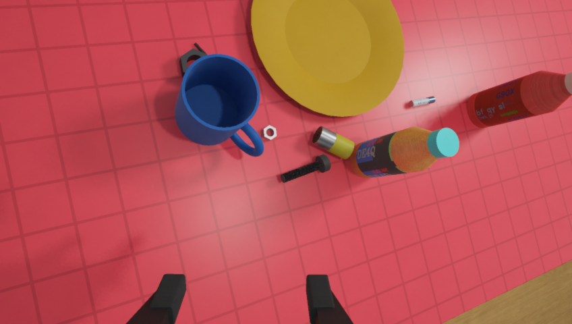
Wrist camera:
[request] Please give distance of the surface at 128,14 from the bottle located at 403,152.
[reply] Roughly 0.350 m
[request] Please give distance of the battery located at 333,142 from the plate located at 330,51.
[reply] Roughly 0.135 m
[request] Please give distance of the mug located at 218,102 from the bolt located at 308,169.
[reply] Roughly 0.138 m
[request] Please give distance of the nut located at 272,130 from the surface at 535,190.
[reply] Roughly 0.486 m
[request] Please give distance of the surface at 170,218 from the surface at 177,36.
[reply] Roughly 0.215 m
[request] Please give distance of the surface at 131,69 from the surface at 218,278.
[reply] Roughly 0.258 m
